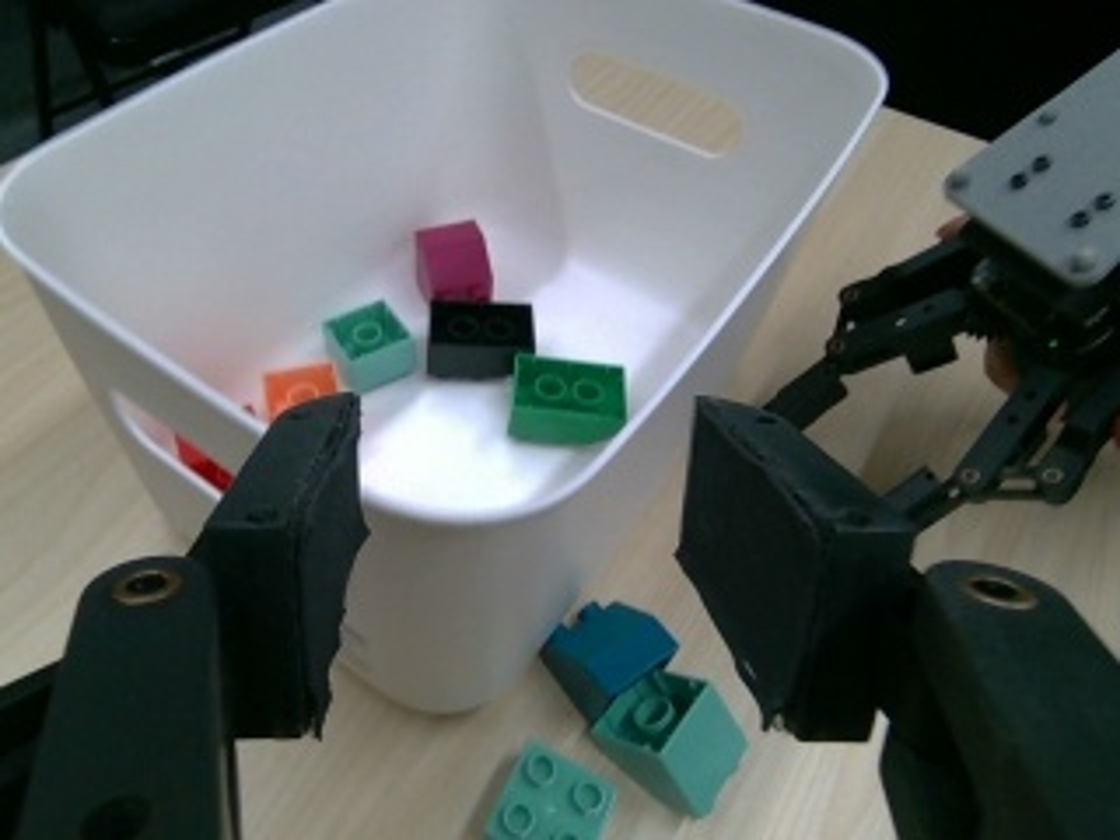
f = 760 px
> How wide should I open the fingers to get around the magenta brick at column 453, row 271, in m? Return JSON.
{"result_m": 0.035}
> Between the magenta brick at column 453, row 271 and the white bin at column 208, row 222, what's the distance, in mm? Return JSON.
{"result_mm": 129}
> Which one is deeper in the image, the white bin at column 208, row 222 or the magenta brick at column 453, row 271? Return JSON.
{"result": "magenta brick"}
